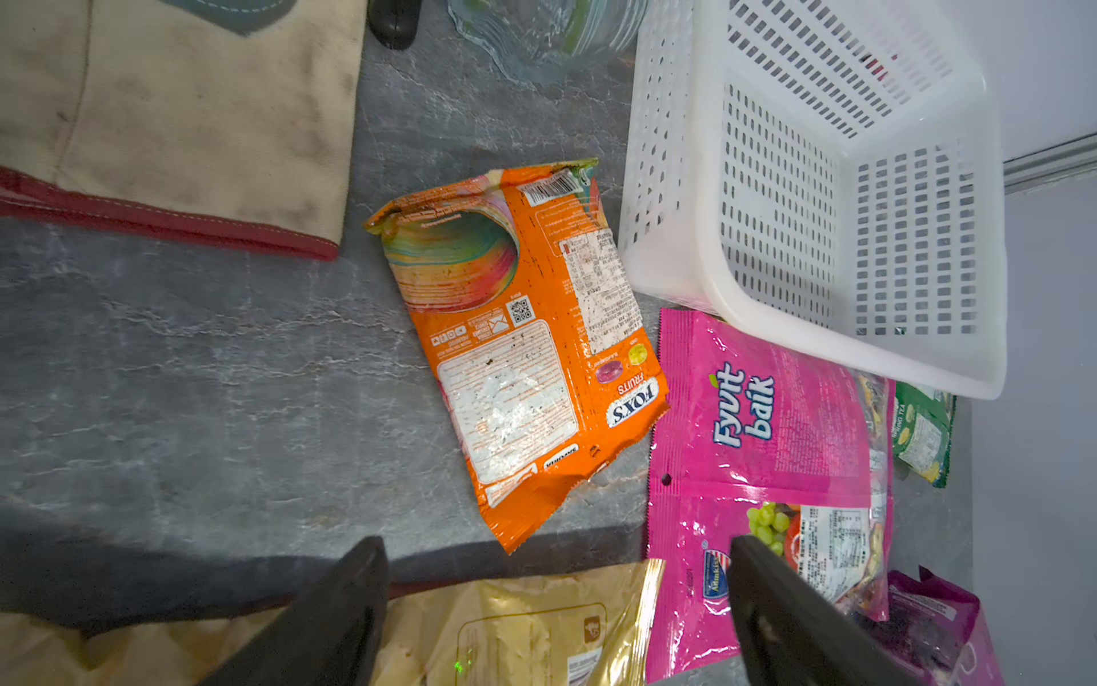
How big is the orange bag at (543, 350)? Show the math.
Real span ≈ 16.0 cm
Opposite edges: (475, 178), (593, 474)
Span in pixels = √((593 − 475)² + (474 − 178)²) = 319 px
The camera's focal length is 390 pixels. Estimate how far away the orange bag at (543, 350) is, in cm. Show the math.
Distance from the camera = focal length × real span / span in pixels = 390 × 16.0 / 319 = 19.6 cm
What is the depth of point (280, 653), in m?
0.063
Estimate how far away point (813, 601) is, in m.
0.071
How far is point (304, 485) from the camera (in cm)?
16.7
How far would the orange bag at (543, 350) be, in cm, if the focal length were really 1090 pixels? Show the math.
Distance from the camera = focal length × real span / span in pixels = 1090 × 16.0 / 319 = 54.7 cm
